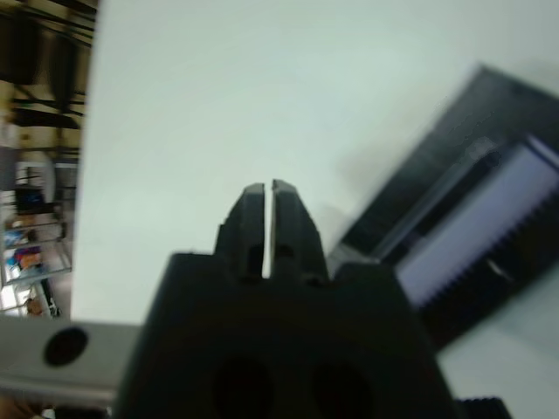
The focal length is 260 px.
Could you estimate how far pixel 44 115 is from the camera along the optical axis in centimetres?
177.4

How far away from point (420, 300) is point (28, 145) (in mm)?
2835

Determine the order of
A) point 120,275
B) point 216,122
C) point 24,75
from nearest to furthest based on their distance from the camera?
point 216,122 < point 120,275 < point 24,75

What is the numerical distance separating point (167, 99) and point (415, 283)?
0.250 meters

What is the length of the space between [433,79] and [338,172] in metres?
0.056

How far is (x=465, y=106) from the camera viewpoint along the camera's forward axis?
7.8 centimetres

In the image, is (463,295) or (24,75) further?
(24,75)

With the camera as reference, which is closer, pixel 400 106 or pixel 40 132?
pixel 400 106

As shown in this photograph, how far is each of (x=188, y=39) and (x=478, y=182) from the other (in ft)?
0.776

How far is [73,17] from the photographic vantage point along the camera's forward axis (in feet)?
6.203

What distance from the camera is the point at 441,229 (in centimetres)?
8.4

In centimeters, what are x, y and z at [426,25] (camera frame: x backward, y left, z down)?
(-10.8, -6.8, -7.9)

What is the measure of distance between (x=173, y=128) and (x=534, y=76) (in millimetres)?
239

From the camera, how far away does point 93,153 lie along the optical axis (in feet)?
1.265

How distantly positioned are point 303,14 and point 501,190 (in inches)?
5.42

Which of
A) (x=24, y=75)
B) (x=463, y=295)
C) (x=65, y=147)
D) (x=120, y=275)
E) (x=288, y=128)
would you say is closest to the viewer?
(x=463, y=295)

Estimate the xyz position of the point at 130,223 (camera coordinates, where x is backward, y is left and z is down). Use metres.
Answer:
(-0.313, 0.165, 0.014)

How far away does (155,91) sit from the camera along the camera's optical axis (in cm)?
25.8

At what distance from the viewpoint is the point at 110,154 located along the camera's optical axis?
0.342 m

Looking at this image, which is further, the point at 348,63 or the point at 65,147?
the point at 65,147

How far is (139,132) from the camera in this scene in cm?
28.3

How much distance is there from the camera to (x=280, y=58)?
0.158m

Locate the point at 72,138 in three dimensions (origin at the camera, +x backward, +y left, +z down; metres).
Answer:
(-2.263, 1.714, -0.647)
